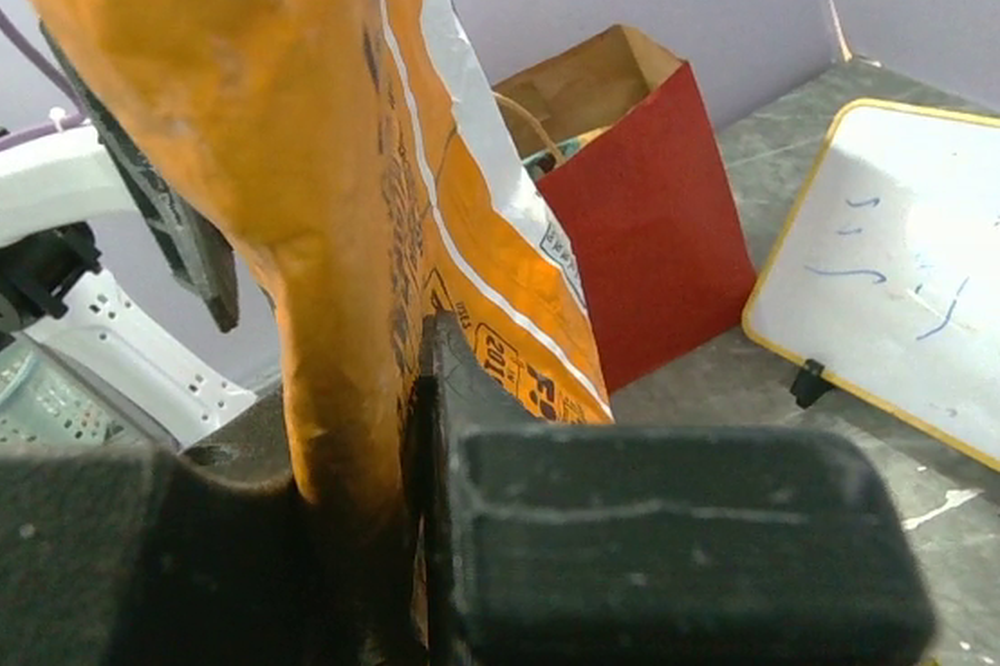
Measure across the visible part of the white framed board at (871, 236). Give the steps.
True size ~ 23.2 cm
Edges: (871, 100), (871, 401)
Apparent size = 401 - 100 = 301 px
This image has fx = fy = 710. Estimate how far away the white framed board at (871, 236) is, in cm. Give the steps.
Depth = focal length * true size / apparent size = 710 * 23.2 / 301 = 54.7 cm
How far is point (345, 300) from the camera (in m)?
0.070
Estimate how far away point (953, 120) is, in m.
0.500
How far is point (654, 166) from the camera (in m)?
0.510
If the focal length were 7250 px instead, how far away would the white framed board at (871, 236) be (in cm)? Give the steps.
Depth = focal length * true size / apparent size = 7250 * 23.2 / 301 = 558.8 cm
